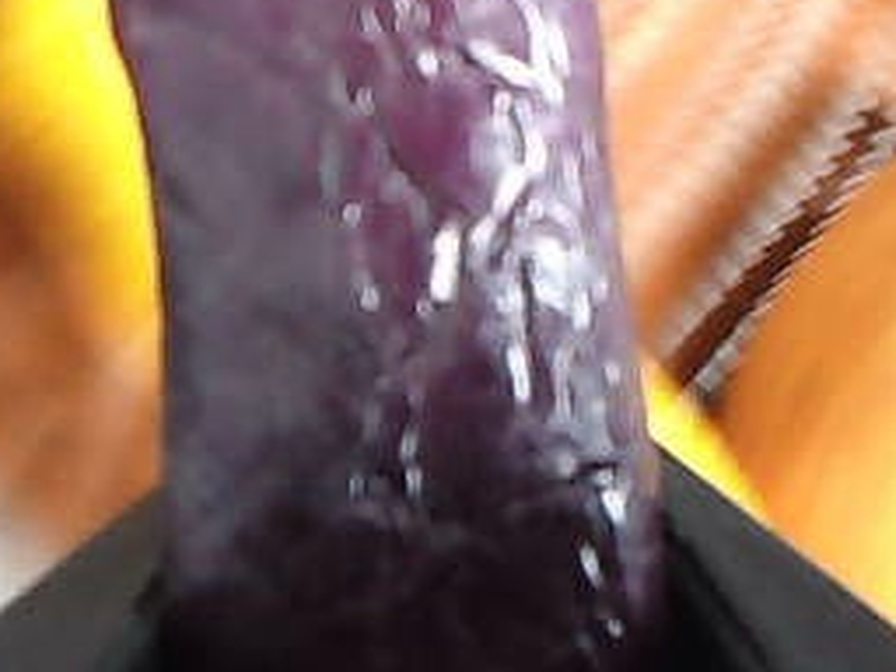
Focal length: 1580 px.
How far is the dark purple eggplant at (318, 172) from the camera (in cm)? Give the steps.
Real size: about 3.0 cm
Edges: (156, 188), (605, 144)
Size in pixels = sqrt((605 - 156)^2 + (188 - 144)^2) = 451 px
Distance from the camera = focal length * real size / size in pixels = 1580 * 3.0 / 451 = 10.5 cm
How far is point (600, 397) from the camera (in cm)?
10.1
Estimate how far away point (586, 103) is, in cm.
10.4
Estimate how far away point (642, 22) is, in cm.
29.3
